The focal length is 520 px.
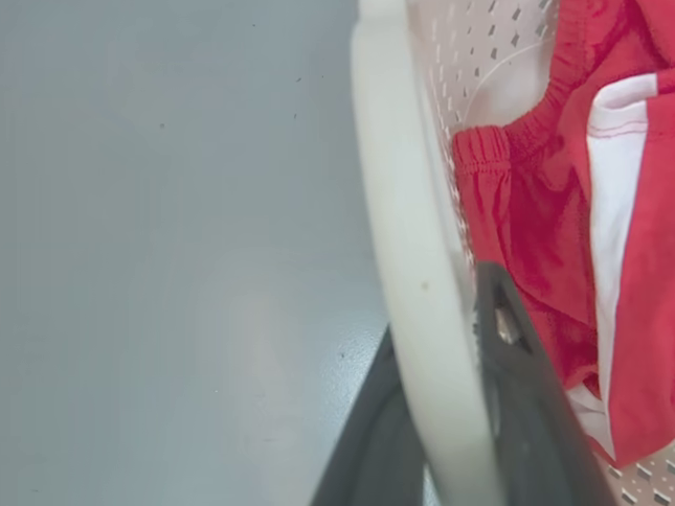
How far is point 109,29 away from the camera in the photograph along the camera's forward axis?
1.440ft

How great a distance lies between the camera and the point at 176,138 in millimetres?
429

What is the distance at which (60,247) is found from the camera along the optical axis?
0.441 meters

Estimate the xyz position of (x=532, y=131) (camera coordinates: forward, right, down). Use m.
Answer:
(0.191, 0.076, -0.049)

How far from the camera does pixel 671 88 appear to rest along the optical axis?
5.81 inches

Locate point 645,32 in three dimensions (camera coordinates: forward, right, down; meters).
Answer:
(0.158, 0.109, -0.079)

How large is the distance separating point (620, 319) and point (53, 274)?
410mm

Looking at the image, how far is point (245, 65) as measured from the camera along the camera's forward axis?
1.375ft

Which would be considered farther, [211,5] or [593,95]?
[211,5]

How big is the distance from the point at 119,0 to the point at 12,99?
0.113 m

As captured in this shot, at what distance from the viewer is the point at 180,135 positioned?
1.408 feet

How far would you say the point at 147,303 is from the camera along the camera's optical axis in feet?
1.244

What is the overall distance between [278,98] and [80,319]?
0.208 meters

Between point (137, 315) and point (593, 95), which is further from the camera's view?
point (137, 315)

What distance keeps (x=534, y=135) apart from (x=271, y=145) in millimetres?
236

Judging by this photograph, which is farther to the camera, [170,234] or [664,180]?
[170,234]

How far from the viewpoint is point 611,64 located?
0.166 metres

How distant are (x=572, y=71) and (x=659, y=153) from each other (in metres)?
0.051

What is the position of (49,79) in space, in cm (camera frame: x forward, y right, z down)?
(44.7, -22.2, -13.7)

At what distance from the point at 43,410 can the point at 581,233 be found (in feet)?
1.244

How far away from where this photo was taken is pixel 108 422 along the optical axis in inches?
14.82
